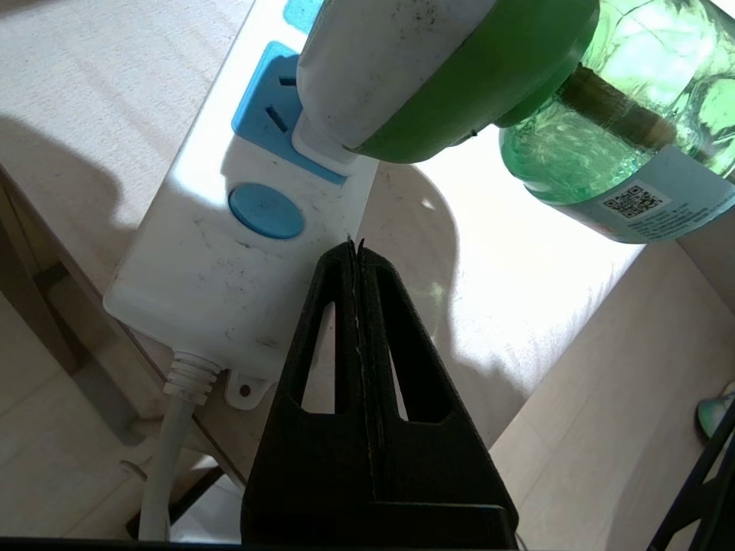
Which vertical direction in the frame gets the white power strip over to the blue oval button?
Up

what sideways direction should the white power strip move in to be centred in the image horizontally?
Right

